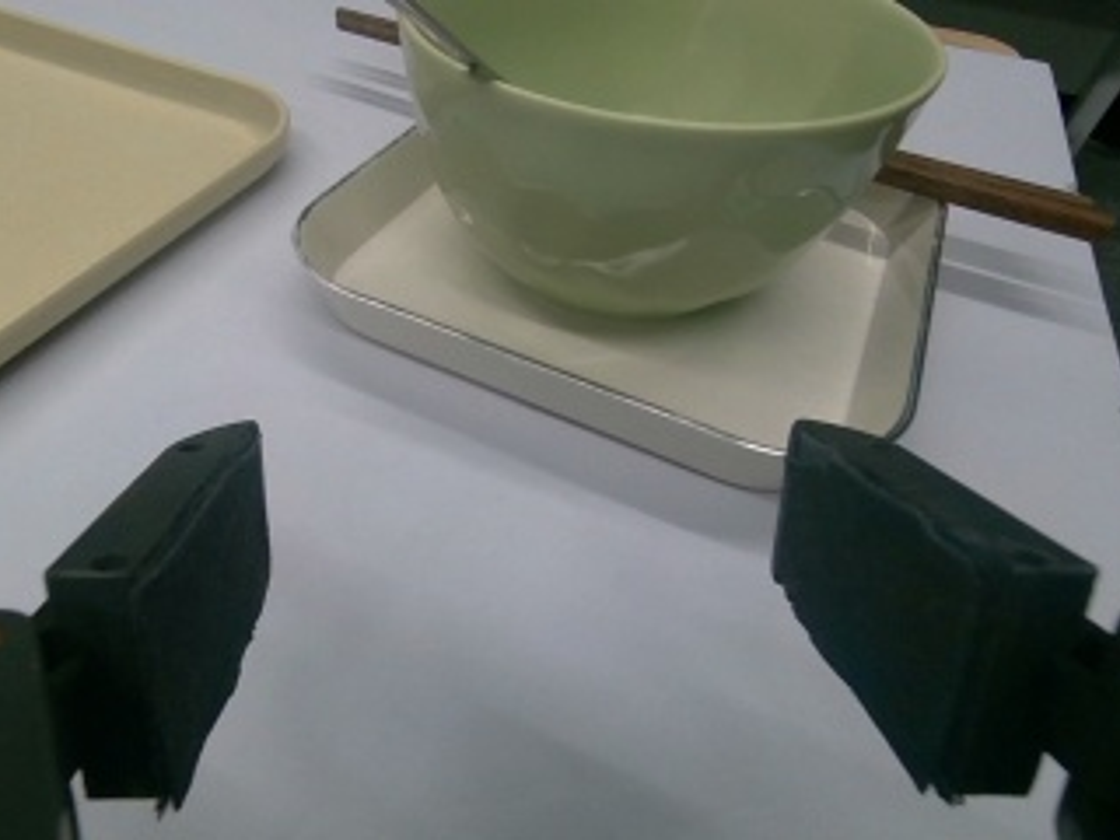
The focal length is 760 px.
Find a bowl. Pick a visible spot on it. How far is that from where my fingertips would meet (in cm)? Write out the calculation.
Where the fingertips would meet: pixel (513, 464), depth ≈ 11.2 cm
Bowl: pixel (684, 127), depth ≈ 13.3 cm
Ahead = object depth - fingertip depth = 13.3 - 11.2 = 2.1 cm
Right of the fingertips ≈ 3.2 cm
Down from the fingertips ≈ -5.8 cm
Straight-line distance = √(ahead² + right² + down²) = √(2.1² + 3.2² + (-5.8)²) = 6.9 cm
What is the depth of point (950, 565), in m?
0.07
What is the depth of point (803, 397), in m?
0.18
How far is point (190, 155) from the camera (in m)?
0.25
